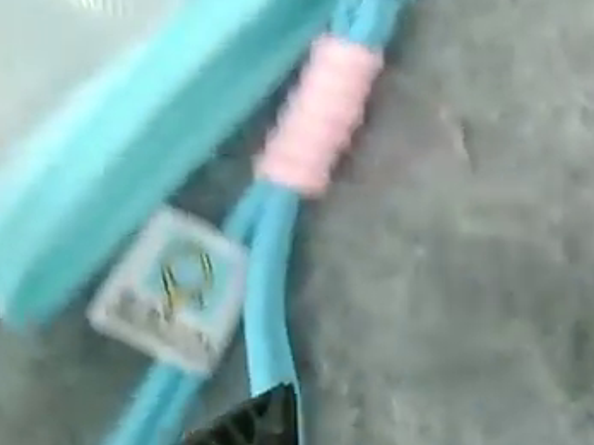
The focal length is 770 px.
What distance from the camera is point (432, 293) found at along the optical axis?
16.7 centimetres

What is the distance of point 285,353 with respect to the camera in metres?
0.171

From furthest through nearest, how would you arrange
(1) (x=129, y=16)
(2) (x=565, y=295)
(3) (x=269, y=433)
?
(1) (x=129, y=16)
(2) (x=565, y=295)
(3) (x=269, y=433)

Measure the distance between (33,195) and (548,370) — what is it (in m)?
0.115

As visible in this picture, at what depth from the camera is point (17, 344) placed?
7.39 inches

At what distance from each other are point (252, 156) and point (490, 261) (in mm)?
59

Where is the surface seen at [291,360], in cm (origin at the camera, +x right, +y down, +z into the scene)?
(-0.1, 3.1, 17.2)

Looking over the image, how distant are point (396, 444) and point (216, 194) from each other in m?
0.070

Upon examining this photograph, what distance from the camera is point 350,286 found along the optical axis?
6.75 inches

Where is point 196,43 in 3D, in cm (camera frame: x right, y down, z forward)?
(-2.0, -3.6, 16.5)

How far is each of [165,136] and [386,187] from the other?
4.9 cm

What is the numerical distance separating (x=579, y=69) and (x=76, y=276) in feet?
0.390

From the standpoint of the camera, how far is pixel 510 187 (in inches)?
6.51

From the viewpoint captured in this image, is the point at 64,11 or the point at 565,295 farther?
the point at 64,11

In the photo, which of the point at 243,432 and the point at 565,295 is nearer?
the point at 243,432

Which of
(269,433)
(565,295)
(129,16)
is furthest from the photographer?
(129,16)

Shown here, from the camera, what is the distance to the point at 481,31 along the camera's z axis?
0.556ft

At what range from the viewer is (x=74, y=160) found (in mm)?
167

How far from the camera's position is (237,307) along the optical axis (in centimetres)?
17.4

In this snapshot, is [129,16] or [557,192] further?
[129,16]

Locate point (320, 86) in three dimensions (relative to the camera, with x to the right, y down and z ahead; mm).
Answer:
(5, -29, 168)

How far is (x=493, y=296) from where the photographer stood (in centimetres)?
16.4
